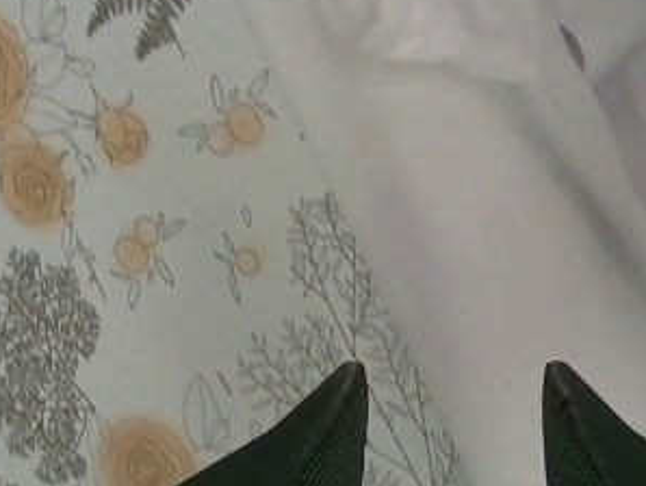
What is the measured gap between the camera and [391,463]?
26.9 cm

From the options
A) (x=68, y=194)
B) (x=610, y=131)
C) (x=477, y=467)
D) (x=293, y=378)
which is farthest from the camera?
(x=68, y=194)

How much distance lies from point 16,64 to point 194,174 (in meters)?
0.072

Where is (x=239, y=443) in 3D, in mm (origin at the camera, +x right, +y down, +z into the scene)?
(-27, 67, 290)

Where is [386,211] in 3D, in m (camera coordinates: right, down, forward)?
(0.019, -0.009, 0.255)

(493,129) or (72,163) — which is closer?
(493,129)

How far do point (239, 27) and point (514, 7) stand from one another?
84 mm

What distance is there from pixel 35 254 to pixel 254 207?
8.6cm

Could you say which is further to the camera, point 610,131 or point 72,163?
point 72,163

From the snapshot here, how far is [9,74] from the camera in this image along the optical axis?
300 millimetres

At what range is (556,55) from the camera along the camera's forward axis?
227 mm

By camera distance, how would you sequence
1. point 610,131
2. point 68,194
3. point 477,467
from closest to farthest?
point 610,131
point 477,467
point 68,194

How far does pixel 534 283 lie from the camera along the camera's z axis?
0.789 ft

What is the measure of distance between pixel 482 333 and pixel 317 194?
65mm

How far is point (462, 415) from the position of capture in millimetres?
256

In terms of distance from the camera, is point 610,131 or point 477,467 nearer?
point 610,131

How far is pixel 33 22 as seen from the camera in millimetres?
292

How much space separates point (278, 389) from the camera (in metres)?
0.280

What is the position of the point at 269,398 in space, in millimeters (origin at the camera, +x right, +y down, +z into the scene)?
(-17, 51, 282)

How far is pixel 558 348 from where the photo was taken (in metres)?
0.241

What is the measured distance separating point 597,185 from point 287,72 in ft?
0.320

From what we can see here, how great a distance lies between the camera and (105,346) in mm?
304
